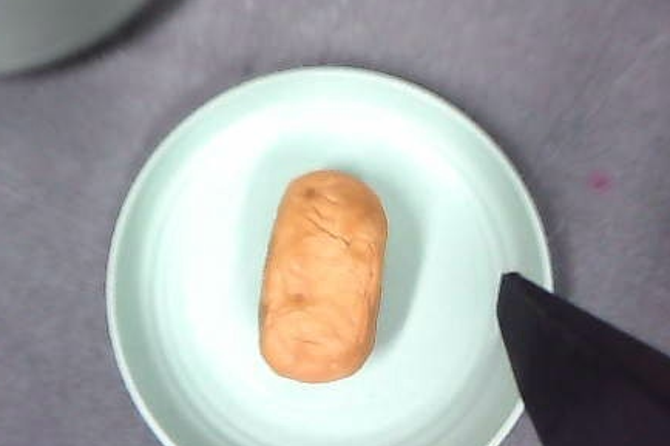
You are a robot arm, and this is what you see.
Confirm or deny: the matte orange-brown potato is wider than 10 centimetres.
no

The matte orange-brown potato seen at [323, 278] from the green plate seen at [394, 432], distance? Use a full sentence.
The Euclidean distance from the matte orange-brown potato seen at [323, 278] to the green plate seen at [394, 432] measures 8.0 centimetres.

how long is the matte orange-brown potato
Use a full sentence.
Measured along its longest side, the matte orange-brown potato is about 8.9 centimetres.

